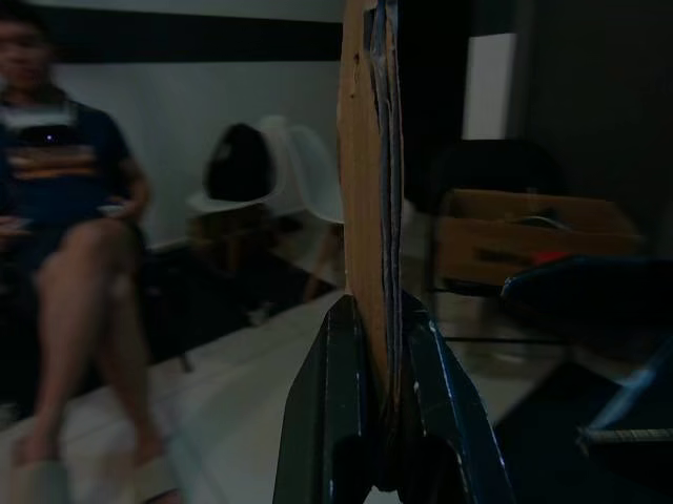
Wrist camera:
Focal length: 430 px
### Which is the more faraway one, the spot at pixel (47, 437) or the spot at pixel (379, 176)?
The more distant is the spot at pixel (47, 437).

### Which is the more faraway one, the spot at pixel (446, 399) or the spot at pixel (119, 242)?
The more distant is the spot at pixel (119, 242).

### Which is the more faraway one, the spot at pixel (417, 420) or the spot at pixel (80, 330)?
The more distant is the spot at pixel (80, 330).

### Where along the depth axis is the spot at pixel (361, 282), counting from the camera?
The camera is 8.5 centimeters from the spot at pixel (361, 282).

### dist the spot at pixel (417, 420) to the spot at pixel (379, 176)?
Around 4.0 centimeters.

